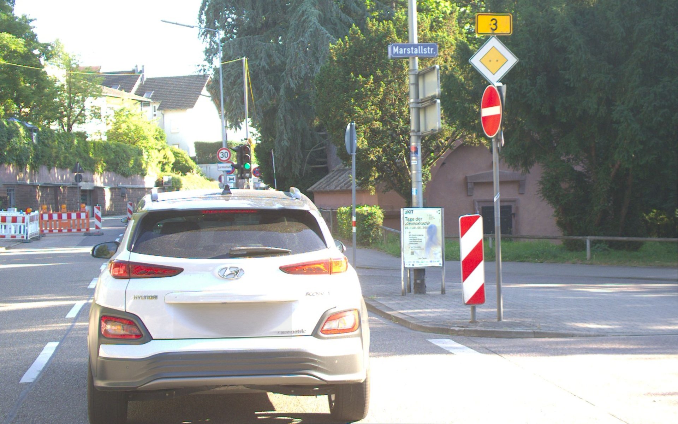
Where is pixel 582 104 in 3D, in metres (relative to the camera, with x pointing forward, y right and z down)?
(27.62, 5.62, -2.35)

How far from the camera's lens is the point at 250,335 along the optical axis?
7.02 metres

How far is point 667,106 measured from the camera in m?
25.9

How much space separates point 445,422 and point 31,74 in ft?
218

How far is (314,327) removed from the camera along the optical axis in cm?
703

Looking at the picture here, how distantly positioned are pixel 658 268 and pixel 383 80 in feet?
37.7

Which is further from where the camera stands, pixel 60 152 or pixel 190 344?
pixel 60 152

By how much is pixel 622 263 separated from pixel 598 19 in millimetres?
5459

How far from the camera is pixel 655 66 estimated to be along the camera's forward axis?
2644 cm

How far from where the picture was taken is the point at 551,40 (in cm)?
2769

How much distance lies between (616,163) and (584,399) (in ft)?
64.9

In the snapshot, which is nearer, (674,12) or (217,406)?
(217,406)

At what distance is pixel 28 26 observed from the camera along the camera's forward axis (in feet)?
234

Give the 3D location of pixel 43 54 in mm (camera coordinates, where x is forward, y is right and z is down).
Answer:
(69122, -16759, -8701)

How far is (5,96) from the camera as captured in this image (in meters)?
72.4

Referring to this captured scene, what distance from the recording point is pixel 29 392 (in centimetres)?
959

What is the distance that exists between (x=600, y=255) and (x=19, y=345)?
1703 cm

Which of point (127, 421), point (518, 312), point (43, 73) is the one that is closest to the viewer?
point (127, 421)

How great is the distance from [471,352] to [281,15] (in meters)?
44.2

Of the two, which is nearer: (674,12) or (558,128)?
(674,12)

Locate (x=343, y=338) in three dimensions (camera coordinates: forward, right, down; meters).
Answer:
(7.16, 0.04, 0.77)

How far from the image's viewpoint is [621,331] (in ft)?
45.1

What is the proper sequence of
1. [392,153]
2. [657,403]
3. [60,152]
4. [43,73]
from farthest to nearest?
[60,152]
[43,73]
[392,153]
[657,403]
